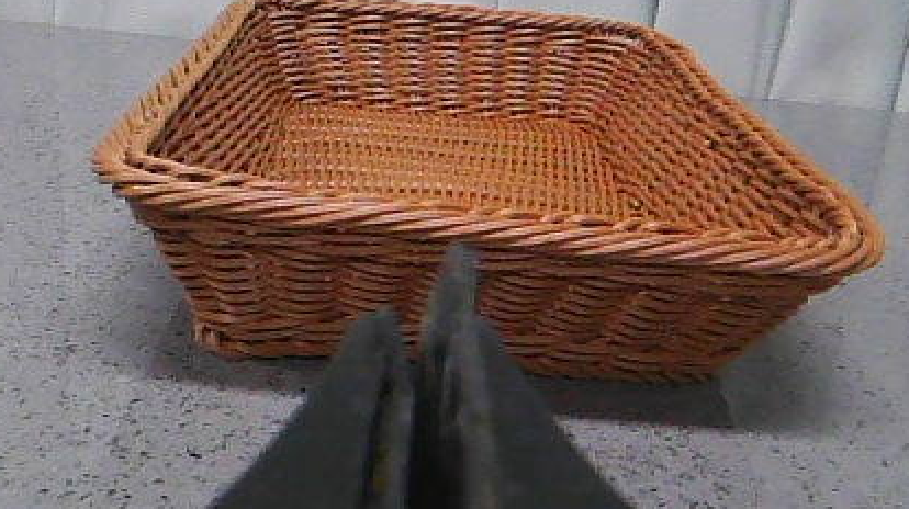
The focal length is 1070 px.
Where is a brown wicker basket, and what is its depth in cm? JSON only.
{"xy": [484, 165], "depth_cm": 53.9}
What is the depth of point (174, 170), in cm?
30.7
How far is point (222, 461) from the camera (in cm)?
29.4
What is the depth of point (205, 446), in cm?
30.0
